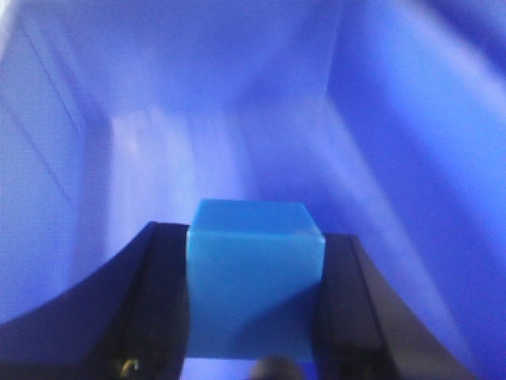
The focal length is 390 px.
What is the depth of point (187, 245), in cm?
9.3
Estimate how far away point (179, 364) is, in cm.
8.7
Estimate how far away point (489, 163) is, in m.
0.250
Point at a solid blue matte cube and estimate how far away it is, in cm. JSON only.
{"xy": [255, 252], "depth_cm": 9.2}
